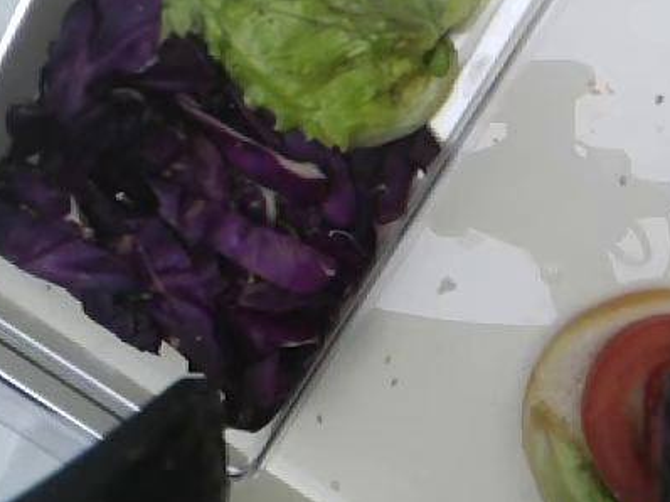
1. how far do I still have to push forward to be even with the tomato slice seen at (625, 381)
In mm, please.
roughly 108 millimetres
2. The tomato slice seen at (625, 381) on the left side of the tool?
nope
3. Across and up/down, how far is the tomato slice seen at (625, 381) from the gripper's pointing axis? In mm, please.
right: 55 millimetres / down: 57 millimetres
